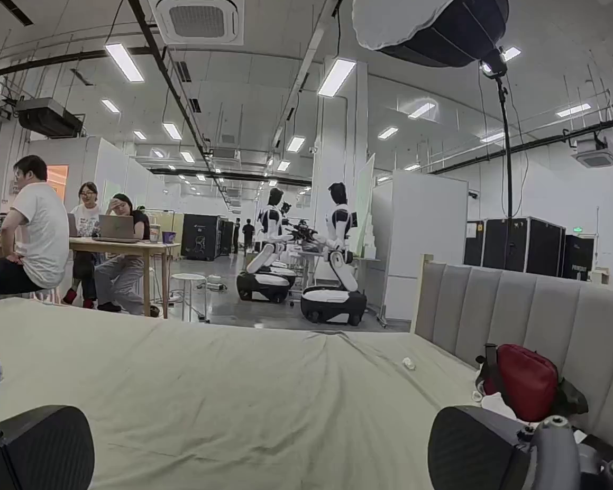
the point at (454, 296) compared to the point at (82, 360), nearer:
the point at (82, 360)
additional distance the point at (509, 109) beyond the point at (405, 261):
261cm
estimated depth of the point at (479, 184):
729cm
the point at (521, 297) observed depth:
78cm
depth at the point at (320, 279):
413cm
